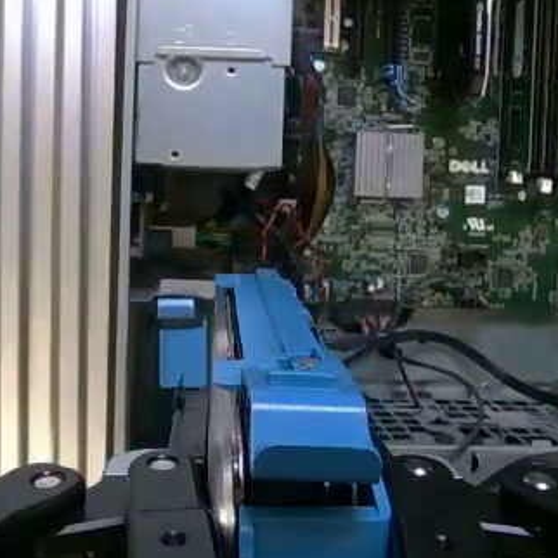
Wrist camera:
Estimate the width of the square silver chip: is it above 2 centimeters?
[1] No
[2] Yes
2
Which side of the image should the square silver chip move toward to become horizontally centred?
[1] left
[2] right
1
